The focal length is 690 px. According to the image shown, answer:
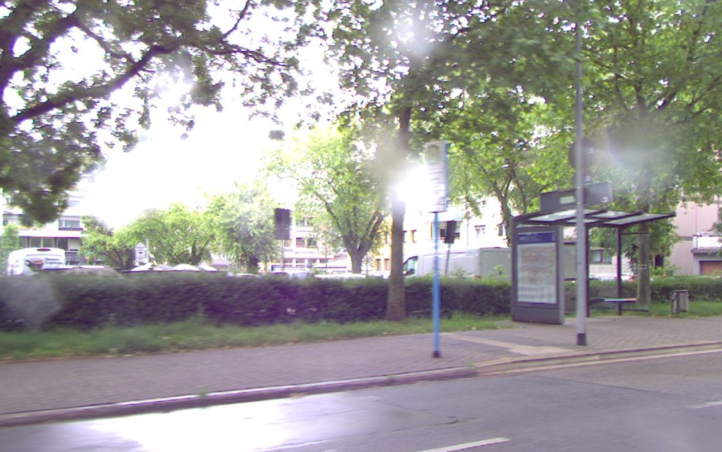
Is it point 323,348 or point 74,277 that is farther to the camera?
point 74,277

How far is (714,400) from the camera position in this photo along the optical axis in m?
8.27

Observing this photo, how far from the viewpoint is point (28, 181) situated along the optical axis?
64.9ft

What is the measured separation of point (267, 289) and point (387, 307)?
302cm

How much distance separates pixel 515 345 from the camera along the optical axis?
12.4m

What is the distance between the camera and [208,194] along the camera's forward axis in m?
68.6

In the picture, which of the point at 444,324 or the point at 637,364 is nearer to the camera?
the point at 637,364

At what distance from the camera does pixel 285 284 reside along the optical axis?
16.2m

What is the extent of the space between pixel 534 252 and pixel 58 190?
14032mm

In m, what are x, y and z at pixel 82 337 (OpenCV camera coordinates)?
(-4.66, 1.78, 10.95)

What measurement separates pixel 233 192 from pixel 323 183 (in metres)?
21.2

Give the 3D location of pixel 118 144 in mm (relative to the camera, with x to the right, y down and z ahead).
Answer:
(-9061, -2928, 24836)

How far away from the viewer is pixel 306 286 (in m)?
17.3

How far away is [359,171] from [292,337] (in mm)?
9526

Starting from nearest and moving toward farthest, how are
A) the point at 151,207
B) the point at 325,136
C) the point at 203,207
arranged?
the point at 325,136 → the point at 203,207 → the point at 151,207

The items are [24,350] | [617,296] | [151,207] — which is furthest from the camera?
[151,207]

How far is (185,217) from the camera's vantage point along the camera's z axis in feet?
243

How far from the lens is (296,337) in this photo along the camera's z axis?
41.7ft

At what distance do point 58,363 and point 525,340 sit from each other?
8190 mm

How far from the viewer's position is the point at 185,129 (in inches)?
1049

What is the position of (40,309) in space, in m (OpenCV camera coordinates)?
(-6.22, 1.54, 12.61)

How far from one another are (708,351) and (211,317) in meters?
9.67

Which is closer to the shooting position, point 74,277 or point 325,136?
point 74,277
